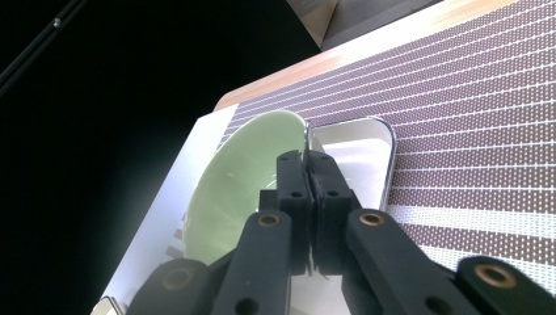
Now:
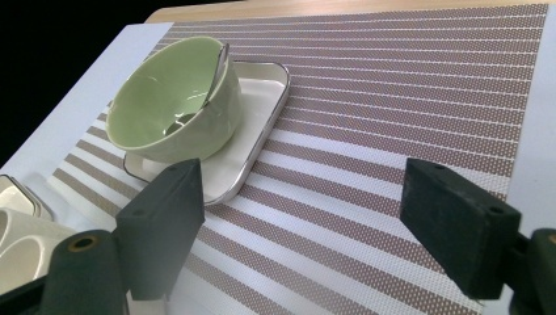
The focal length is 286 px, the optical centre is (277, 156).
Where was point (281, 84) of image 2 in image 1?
[383, 141]
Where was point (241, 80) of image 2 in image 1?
[328, 147]
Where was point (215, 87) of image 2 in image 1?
hidden
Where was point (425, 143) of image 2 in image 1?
out of view
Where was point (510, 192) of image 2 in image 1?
out of view
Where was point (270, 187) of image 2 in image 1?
hidden
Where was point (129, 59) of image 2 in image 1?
[203, 152]
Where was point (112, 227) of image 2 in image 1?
out of view
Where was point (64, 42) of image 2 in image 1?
[155, 147]
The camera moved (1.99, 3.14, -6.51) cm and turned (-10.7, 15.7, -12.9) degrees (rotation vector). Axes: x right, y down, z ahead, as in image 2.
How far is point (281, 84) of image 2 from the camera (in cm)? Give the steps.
In image 1: (383, 141)
Lens distortion: small
Corrected for the turn = (383, 141) rotated by (10.7, -15.7, 12.9) degrees = (308, 104)
Disparity in x = 308 - 281 = 27 px
Pixels from centre = 308 - 277 = 31 px
Depth = (focal length * move right - pixels from centre * move ahead) / disparity = (286 * 1.99 - 31 * (-6.51)) / 27 = (569.14 - (-201.81)) / 27 = 770.95 / 27 = 28.6 cm
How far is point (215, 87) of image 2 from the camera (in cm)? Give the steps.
In image 1: hidden, so can't triangulate
Estimated depth ≈ 21.4 cm
